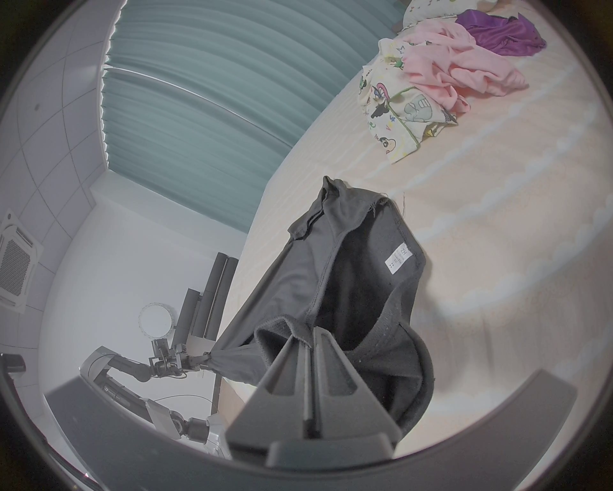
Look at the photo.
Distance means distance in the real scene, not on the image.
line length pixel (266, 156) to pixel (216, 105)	700 mm.
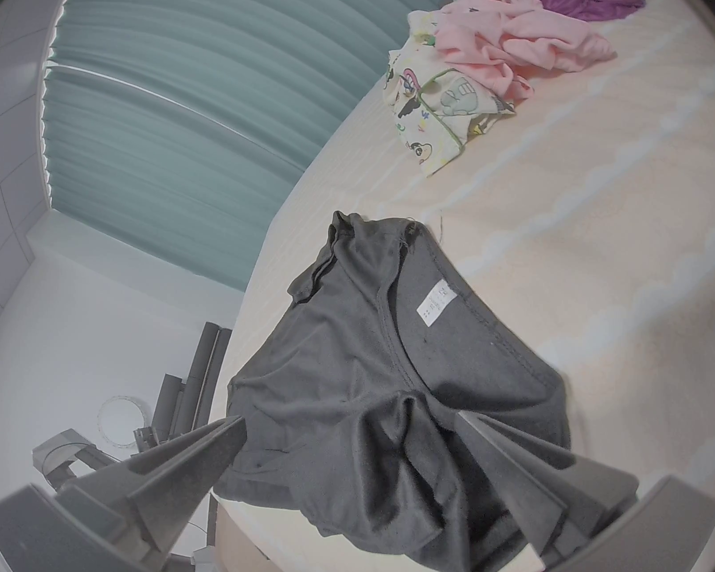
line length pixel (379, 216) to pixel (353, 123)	678 mm.
